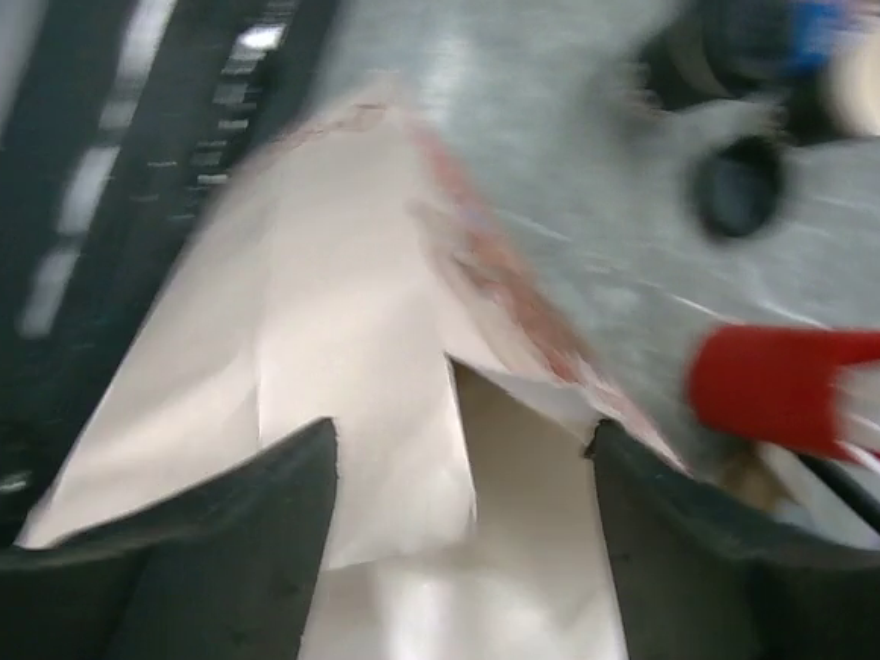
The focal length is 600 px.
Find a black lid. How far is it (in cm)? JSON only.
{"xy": [739, 181], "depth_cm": 55.8}
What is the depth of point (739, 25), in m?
0.404
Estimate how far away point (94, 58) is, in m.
0.356
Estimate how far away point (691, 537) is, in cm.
7.9
